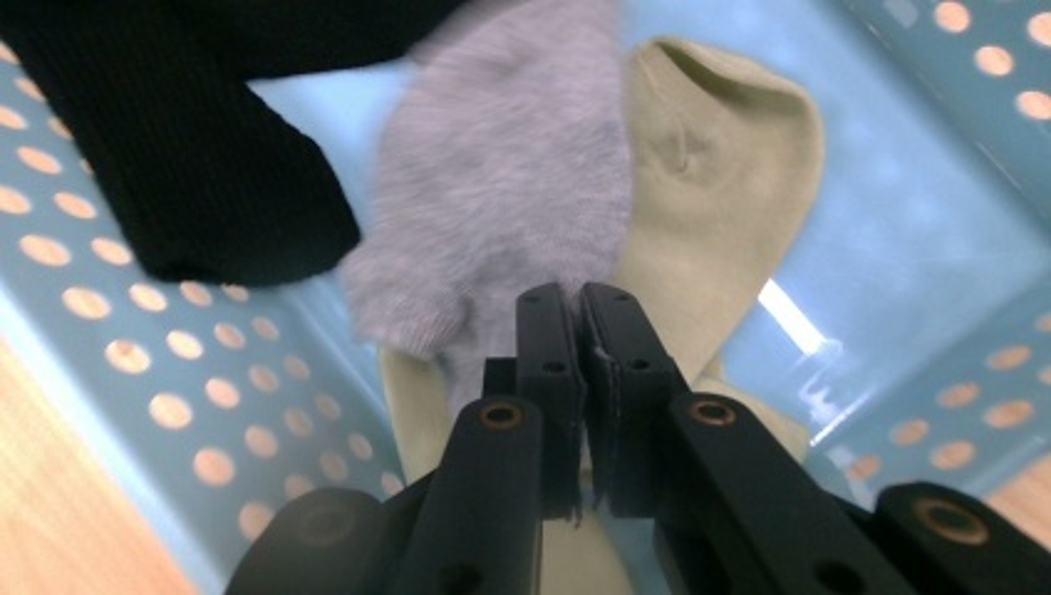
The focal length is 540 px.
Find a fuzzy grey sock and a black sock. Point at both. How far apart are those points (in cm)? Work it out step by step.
Fuzzy grey sock: pixel (439, 249), depth ≈ 15.1 cm
Black sock: pixel (221, 184), depth ≈ 15.6 cm
Difference in the image plane ≈ 6.7 cm
Depth difference = 15.6 − 15.1 = 0.5 cm
Distance = √(difference in the image plane² + depth difference²) = √(6.7² + 0.5²) = 6.7 cm
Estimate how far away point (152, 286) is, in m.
0.135
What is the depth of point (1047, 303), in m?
0.142
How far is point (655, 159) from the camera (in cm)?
15.9
